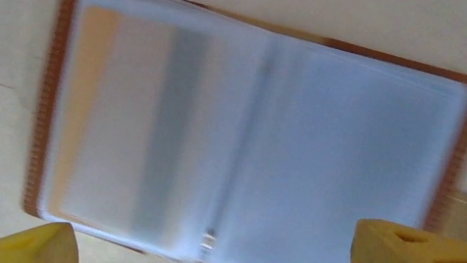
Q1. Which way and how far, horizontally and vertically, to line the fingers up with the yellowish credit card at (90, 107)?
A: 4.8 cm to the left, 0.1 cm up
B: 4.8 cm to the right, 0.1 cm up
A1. A: 4.8 cm to the left, 0.1 cm up

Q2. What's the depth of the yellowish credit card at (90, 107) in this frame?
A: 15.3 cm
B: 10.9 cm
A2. A: 15.3 cm

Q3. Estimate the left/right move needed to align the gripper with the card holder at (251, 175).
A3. 1.5 cm to the right

